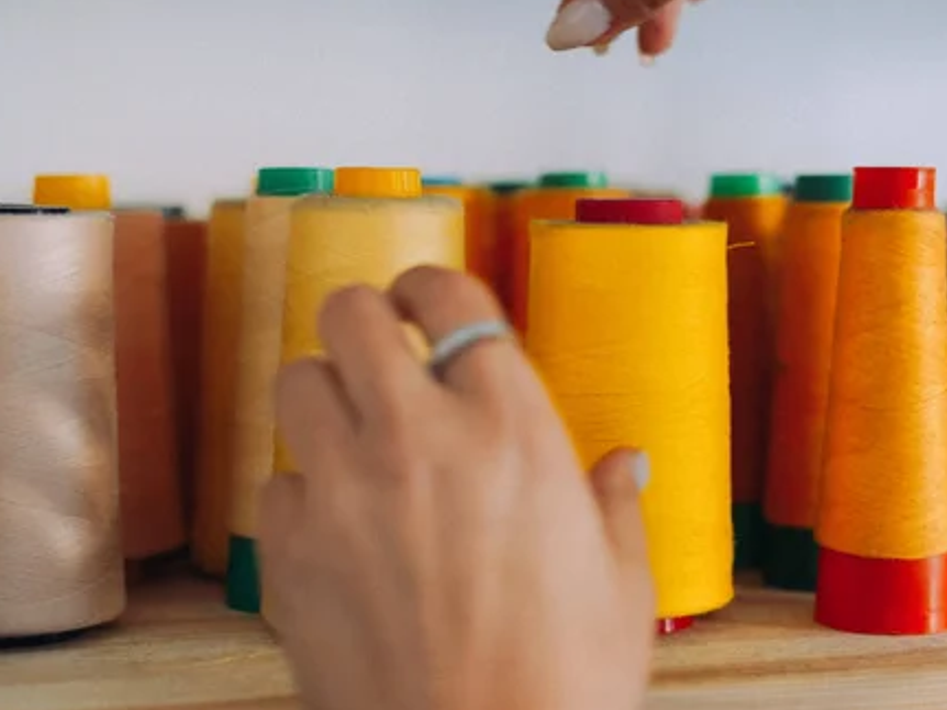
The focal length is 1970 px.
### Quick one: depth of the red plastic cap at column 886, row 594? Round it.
Approximately 60 cm.

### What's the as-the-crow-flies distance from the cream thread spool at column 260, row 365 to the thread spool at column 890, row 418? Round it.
Approximately 20 cm.

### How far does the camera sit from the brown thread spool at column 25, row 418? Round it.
Approximately 57 cm.

